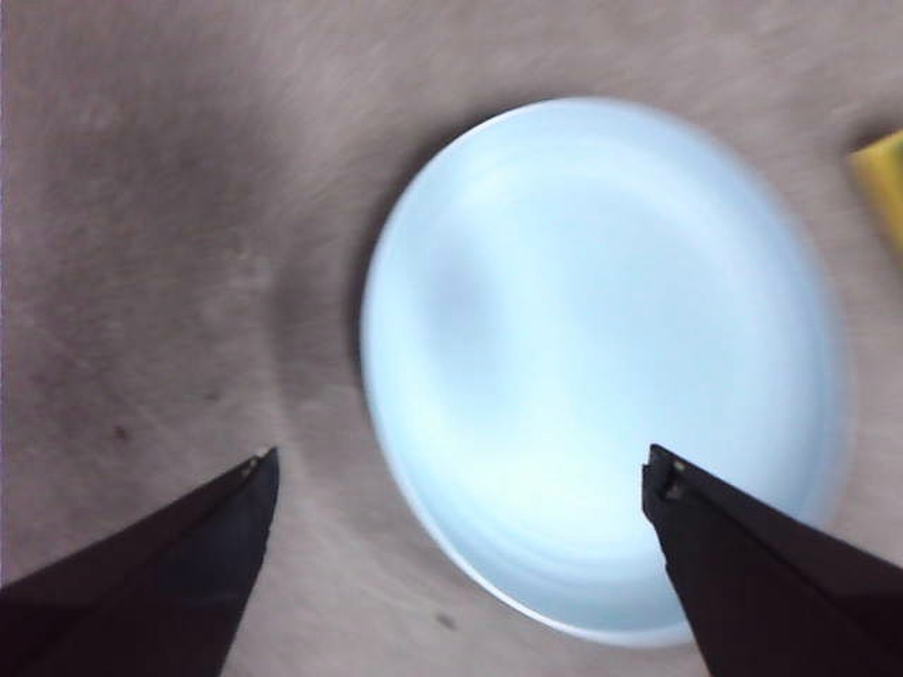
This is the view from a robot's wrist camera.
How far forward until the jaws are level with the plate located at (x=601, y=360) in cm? 13.7 cm
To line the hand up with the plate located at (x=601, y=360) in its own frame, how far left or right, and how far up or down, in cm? right 5.9 cm and down 3.2 cm
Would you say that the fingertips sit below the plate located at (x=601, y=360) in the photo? yes
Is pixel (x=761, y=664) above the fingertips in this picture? no
